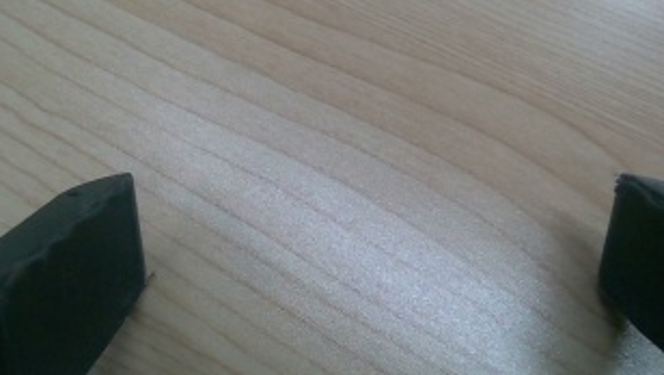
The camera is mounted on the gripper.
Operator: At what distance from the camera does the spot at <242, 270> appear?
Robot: It's about 9.8 cm away.
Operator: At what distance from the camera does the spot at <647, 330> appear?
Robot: It's about 7.7 cm away.
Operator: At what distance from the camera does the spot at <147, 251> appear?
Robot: It's about 9.9 cm away.
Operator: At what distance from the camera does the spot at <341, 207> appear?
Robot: It's about 10.3 cm away.
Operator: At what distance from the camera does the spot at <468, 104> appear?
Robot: It's about 11.4 cm away.
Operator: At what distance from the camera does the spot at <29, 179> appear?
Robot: It's about 10.5 cm away.
